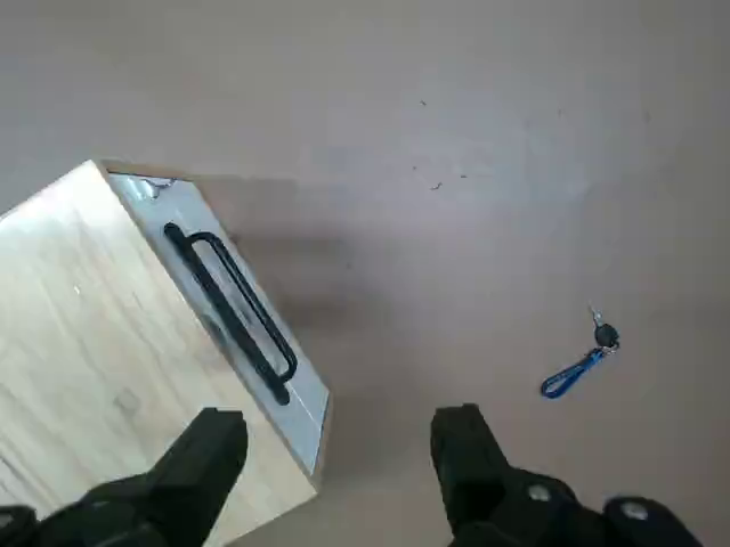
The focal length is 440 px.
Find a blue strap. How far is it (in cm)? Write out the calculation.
Location: (553, 388)
Endpoints: (542, 394), (603, 355)
Size in the image = √((603 − 542)² + (394 − 355)²) = 72 px
Real size ≈ 9.8 cm
Distance = focal length × real size / size in the image = 440 × 9.8 / 72 = 59.9 cm
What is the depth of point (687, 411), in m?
0.608
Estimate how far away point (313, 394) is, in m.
0.532
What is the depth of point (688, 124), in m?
0.542
